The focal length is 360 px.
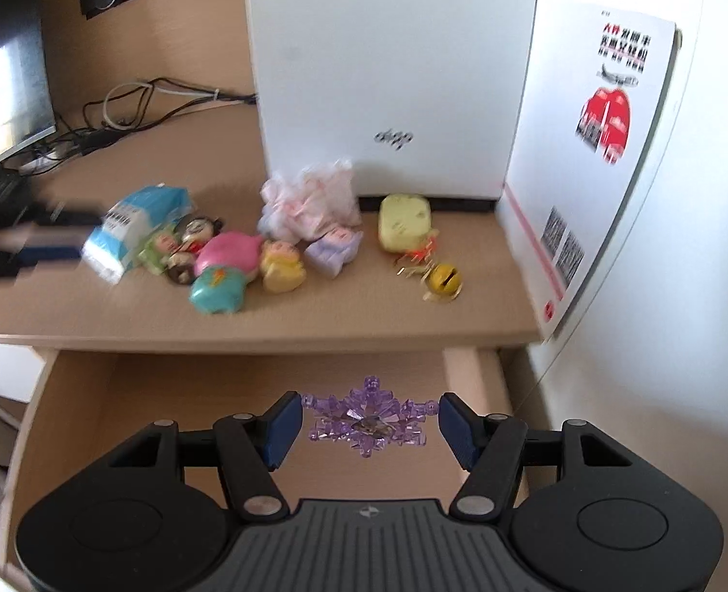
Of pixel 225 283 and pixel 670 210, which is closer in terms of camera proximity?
pixel 670 210

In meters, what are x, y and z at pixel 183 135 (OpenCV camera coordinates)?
(-0.316, -0.284, 0.529)

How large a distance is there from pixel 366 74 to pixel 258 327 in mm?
208

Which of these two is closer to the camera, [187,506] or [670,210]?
[187,506]

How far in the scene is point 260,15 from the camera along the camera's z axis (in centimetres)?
19.8

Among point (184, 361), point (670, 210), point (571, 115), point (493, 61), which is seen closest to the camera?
point (670, 210)

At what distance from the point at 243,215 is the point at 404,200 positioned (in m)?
0.160

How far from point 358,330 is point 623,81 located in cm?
22.9

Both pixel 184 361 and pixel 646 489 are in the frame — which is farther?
pixel 184 361

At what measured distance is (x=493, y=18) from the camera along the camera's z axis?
19.7cm

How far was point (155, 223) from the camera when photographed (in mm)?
300

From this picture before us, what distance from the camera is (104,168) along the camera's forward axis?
1.554 feet

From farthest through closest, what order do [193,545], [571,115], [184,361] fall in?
1. [184,361]
2. [571,115]
3. [193,545]

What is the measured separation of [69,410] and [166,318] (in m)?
0.172

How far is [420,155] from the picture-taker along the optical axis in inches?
11.63

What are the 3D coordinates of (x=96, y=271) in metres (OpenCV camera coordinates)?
(-0.272, -0.028, 0.291)

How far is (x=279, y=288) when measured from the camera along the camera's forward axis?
0.268m

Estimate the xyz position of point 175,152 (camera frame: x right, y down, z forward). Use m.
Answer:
(-0.295, -0.227, 0.476)

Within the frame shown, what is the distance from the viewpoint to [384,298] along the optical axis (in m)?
0.267

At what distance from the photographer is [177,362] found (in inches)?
14.19

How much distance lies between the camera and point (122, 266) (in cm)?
27.4

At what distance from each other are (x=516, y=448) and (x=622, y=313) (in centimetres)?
14.0

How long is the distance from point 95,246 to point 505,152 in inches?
15.71
